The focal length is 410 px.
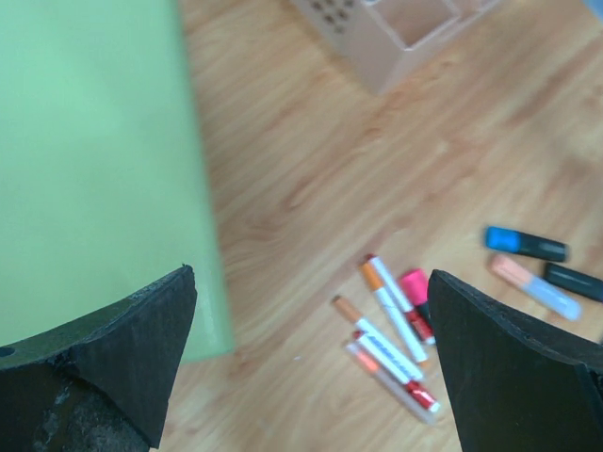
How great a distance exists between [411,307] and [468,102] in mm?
275

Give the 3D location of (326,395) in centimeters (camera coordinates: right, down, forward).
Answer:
(2.5, 16.9, 40.1)

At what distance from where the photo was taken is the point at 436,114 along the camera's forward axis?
1.633ft

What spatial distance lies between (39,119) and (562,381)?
26.1 centimetres

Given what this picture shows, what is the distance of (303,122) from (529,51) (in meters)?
0.34

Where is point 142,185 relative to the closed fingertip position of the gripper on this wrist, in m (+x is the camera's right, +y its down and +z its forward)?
(-0.094, -0.042, 0.085)

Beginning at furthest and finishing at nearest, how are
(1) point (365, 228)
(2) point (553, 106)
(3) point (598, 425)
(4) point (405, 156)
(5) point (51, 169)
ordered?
(2) point (553, 106), (4) point (405, 156), (1) point (365, 228), (5) point (51, 169), (3) point (598, 425)

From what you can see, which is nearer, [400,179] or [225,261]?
[225,261]

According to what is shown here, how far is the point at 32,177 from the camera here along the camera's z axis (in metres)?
0.22

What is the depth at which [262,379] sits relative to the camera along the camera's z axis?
1.296 feet

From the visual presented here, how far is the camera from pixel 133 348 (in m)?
0.10

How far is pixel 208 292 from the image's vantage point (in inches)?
9.12

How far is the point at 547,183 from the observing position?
19.76 inches

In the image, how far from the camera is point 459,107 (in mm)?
506

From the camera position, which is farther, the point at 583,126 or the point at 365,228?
the point at 583,126

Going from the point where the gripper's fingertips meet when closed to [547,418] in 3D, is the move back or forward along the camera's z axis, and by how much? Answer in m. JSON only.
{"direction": "back", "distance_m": 0.077}

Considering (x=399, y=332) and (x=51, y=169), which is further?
(x=399, y=332)

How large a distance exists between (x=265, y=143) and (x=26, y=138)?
258mm

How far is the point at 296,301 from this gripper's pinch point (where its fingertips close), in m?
0.28

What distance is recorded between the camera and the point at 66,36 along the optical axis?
24.2 cm

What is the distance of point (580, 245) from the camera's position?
488 mm

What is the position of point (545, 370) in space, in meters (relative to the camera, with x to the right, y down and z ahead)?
(0.045, 0.027, 0.073)

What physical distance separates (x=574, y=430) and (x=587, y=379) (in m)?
0.01

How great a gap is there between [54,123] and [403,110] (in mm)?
380

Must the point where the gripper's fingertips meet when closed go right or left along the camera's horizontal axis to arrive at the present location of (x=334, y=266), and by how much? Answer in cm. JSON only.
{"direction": "right", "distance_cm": 3.1}

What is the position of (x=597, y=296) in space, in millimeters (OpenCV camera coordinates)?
(346, 82, 458)

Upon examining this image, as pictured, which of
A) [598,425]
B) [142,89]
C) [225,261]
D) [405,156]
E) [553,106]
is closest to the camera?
[598,425]
